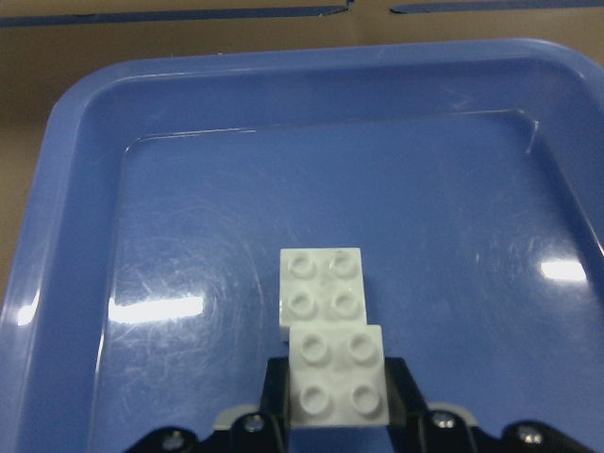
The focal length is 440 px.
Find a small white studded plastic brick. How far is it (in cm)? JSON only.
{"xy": [336, 362], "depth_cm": 14.9}
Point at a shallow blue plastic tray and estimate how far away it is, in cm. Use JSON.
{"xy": [447, 159], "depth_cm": 22.5}
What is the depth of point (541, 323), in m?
0.181
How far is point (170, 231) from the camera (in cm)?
20.2
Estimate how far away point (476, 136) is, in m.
0.233
